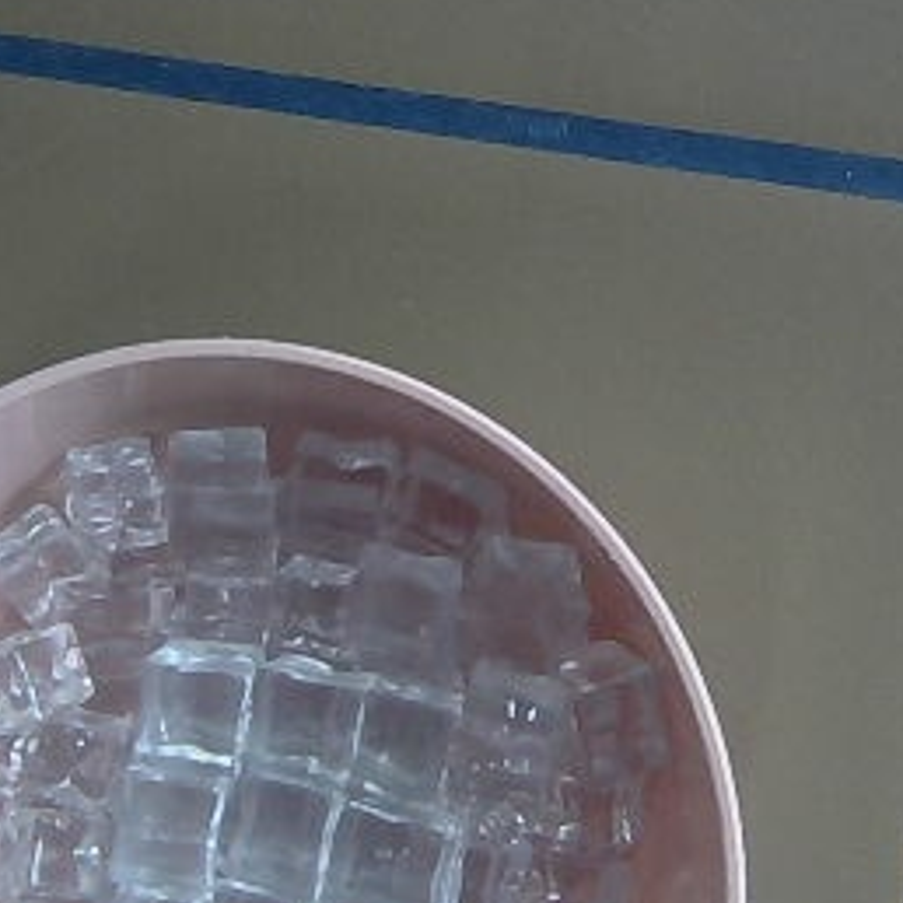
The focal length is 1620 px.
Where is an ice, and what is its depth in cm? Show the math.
Pixel: (40, 558)
Opposite edges: (0, 593), (80, 535)
Span in the image = √((80 - 0)² + (593 - 535)²) = 99 px
Real span ≈ 2.1 cm
Distance = focal length × real span / span in the image = 1620 × 2.1 / 99 = 34.4 cm
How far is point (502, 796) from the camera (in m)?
0.342
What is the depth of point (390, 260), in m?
0.408
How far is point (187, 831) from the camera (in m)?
0.347
